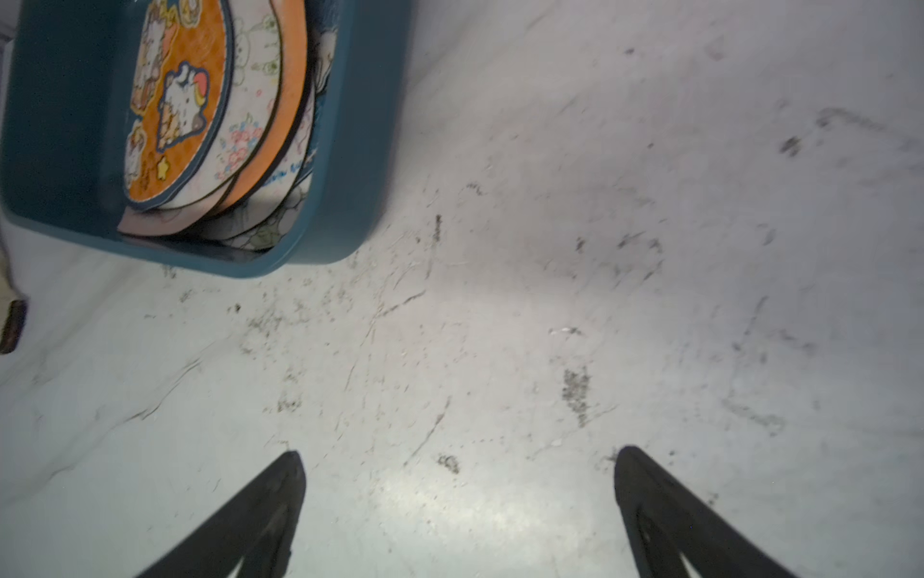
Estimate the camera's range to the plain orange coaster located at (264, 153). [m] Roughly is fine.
0.22 m.

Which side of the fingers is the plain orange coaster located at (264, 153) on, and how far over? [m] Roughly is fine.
Left by 0.13 m.

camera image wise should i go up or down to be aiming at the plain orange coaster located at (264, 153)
Up.

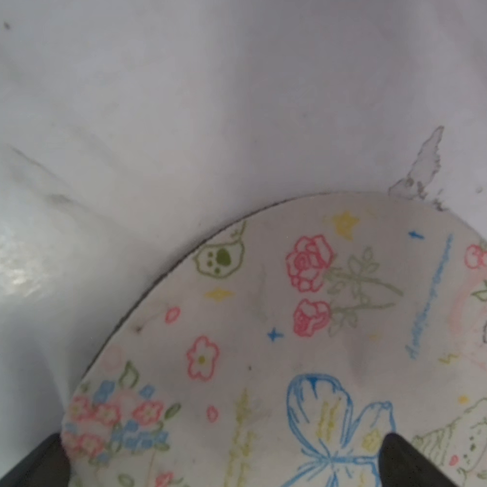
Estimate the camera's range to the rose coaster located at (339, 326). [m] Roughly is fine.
0.10 m.

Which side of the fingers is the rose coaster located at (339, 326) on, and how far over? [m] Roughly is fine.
Right by 0.03 m.

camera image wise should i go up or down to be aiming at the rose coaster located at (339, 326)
Up.

